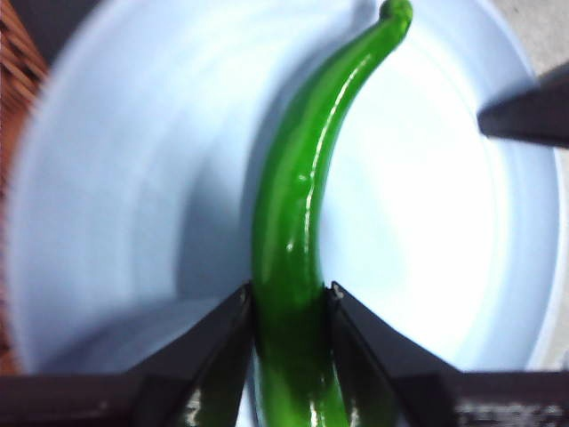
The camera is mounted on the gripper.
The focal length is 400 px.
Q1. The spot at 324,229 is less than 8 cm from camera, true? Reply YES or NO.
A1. NO.

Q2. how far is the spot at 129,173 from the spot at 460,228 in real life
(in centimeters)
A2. 16.3 cm.

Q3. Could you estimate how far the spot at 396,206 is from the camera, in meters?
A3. 0.200 m.

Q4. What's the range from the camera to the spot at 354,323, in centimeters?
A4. 10.9 cm.

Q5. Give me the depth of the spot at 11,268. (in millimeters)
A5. 122 mm.

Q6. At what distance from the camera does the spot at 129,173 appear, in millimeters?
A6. 140 mm.

